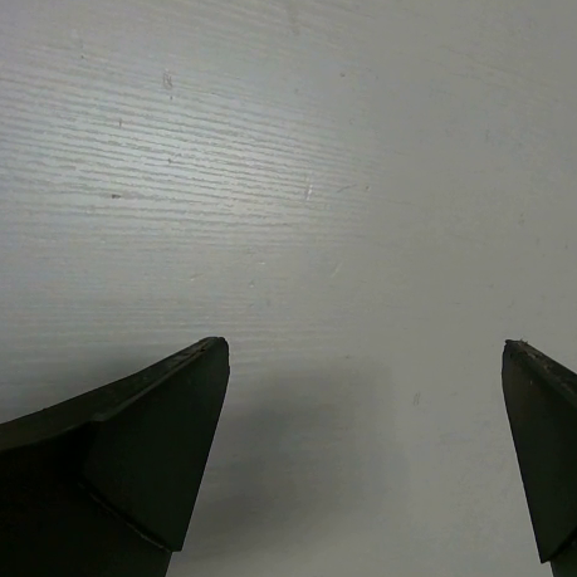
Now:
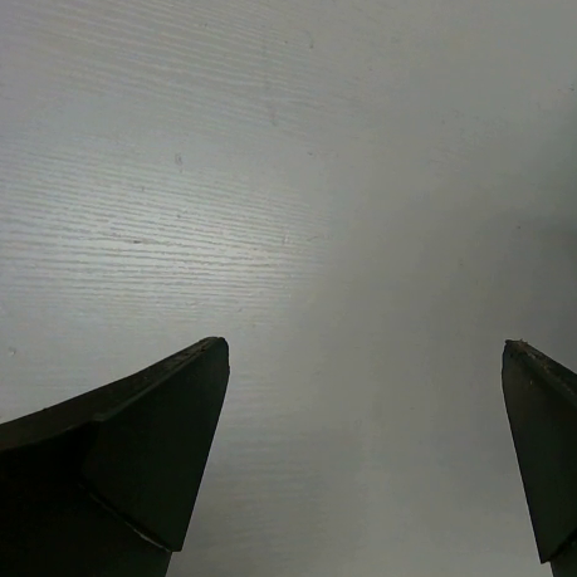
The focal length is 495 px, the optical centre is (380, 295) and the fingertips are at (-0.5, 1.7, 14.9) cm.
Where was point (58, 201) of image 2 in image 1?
[4, 141]
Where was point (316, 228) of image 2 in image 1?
[349, 175]
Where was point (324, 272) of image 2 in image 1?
[358, 232]
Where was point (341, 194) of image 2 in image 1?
[381, 130]
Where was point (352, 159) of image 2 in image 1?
[396, 81]
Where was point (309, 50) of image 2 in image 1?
out of view
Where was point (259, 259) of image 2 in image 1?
[275, 217]
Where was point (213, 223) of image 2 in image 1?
[215, 170]
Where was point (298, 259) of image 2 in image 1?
[325, 217]
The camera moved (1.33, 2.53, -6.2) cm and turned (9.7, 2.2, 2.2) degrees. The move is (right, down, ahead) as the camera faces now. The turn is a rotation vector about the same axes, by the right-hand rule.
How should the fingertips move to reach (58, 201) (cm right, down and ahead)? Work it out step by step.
Match in image 1: (4, 141)
Lens distortion: small
Without the rotation = (4, 141) rotated by (-9.7, -2.2, -2.2) degrees = (-17, 240)
Parallax in x = -17 − 58 = -75 px
Pixels from centre = -17 − 380 = -397 px
Depth = (focal length × move right − pixels from centre × move ahead) / parallax = (495 × 1.33 − (-397) × (-6.2)) / (-75) = (658.35 − 2461.4) / (-75) = -1803.05 / (-75) = 24.0 cm
Right of the camera ≈ -15.8 cm
Down from the camera ≈ -4.6 cm
From the fingertips = (right, down, depth) − fingertips = (-15.8, -4.6, 24.0) − (-0.5, 1.7, 14.9) = (-15.3, -6.3, 9.1) cm
Would the fingertips close on that exact spot? no
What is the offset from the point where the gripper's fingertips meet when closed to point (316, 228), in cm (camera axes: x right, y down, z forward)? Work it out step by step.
Match in image 1: (349, 175)
Lens distortion: small
Without the rotation = (349, 175) rotated by (-9.7, -2.2, -2.2) degrees = (328, 262)
Parallax in y = 262 − 228 = 34 px
Pixels from centre = 262 − 295 = -33 px
Depth = (focal length × move down − pixels from centre × move ahead) / parallax = (495 × 2.53 − (-33) × (-6.2)) / 34 = (1252.35 − 204.6) / 34 = 1047.75 / 34 = 30.8 cm
Right of the camera = (x − centre x) × depth / focal length = (316 − 380) × 30.8 / 495 = -4.0 cm
Down from the camera = (y − centre y) × depth / focal length = (228 − 295) × 30.8 / 495 = -4.2 cm
From the fingertips = (right, down, depth) − fingertips = (-4.0, -4.2, 30.8) − (-0.5, 1.7, 14.9) = (-3.5, -5.9, 15.9) cm
Would the fingertips close on that exact spot? no
